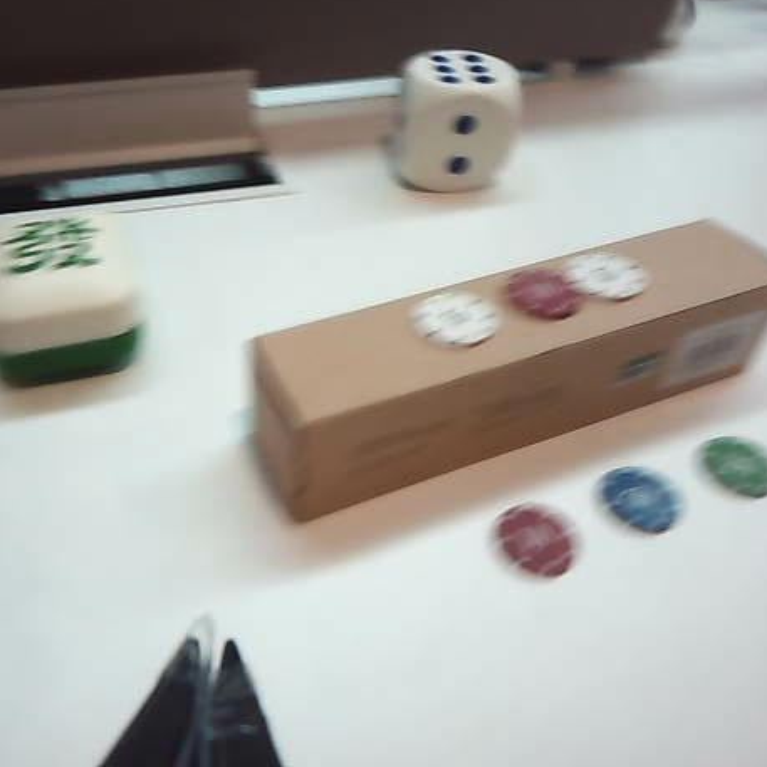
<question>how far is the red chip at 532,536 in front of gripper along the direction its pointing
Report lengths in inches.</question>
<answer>Roughly 8.4 inches.</answer>
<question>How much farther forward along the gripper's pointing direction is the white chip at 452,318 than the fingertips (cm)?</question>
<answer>The white chip at 452,318: 27.3 centimetres.</answer>
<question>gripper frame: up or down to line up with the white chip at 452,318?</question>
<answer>In the end effector's frame, the vertical direction toward the white chip at 452,318 is down.</answer>
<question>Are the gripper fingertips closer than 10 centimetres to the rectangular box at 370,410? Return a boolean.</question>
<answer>False</answer>
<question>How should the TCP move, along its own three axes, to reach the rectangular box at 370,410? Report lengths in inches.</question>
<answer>It's 1.8 inches right, 3.9 inches down and 8.6 inches forward.</answer>
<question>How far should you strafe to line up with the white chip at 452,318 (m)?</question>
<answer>About 0.090 metres right.</answer>
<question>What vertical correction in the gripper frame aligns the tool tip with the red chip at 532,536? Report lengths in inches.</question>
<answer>The TCP, moving up or down in gripper coordinates to center on the red chip at 532,536, needs to go 6.6 inches down.</answer>
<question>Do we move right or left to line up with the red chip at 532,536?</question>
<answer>Looks like right.</answer>
